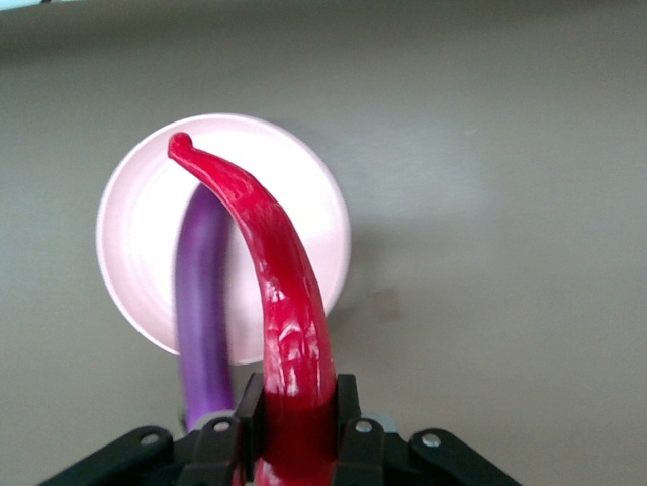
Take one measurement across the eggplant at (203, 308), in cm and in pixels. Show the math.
Actual size ≈ 3.5 cm
Opposite edges: (175, 309), (224, 308)
Size in the image = √((224 - 175)² + (309 - 308)²) = 49 px
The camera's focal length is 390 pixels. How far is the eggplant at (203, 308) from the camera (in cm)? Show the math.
Depth = focal length · actual size / size in the image = 390 · 3.5 / 49 = 27.9 cm
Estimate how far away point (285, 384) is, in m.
0.13
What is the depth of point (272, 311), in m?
0.14
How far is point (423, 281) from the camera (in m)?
0.33
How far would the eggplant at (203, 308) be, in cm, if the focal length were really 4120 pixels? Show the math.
Depth = focal length · actual size / size in the image = 4120 · 3.5 / 49 = 294.3 cm
